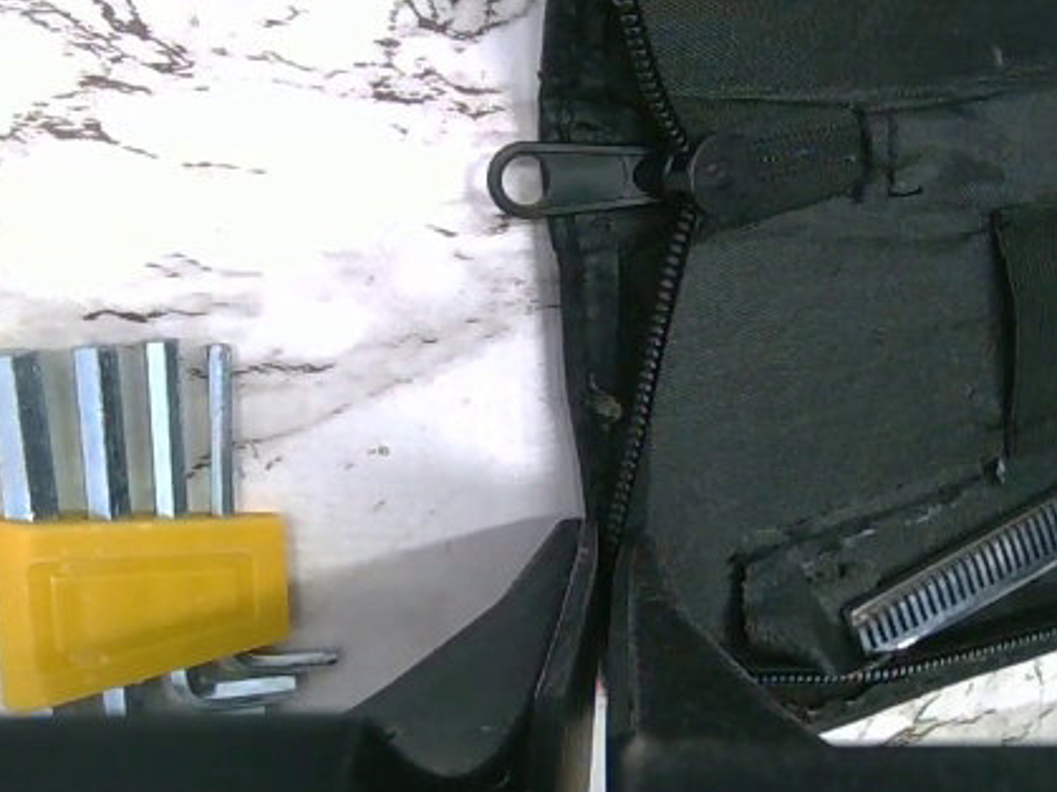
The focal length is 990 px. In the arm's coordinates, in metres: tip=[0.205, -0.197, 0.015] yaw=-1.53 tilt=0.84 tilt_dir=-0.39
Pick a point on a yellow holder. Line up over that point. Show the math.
Yellow holder: pixel (140, 599)
Where the gripper would land: (597, 558)
Error right in the image: about -0.063 m
Error up in the image: about 0.003 m
Image right, in the arm's axes = (cos(yaw), sin(yaw)) = (cos(-1.53), sin(-1.53)) = (0.041, -0.999)
Image up, in the arm's axes = (-sin(yaw), cos(yaw)) = (0.999, 0.041)
Move = error right * image right + error up * image up = -0.063 * (0.041, -0.999) + 0.003 * (0.999, 0.041) = (0.000, 0.063) m
Target = tip + move = (0.205, -0.197) + (0.000, 0.063) = (0.205, -0.134) m
Distance to move = sqrt(0.000^2 + 0.063^2) = 0.063 m
Lined up to begin with (within 0.02 m)? 0.063 >= 0.02, so no
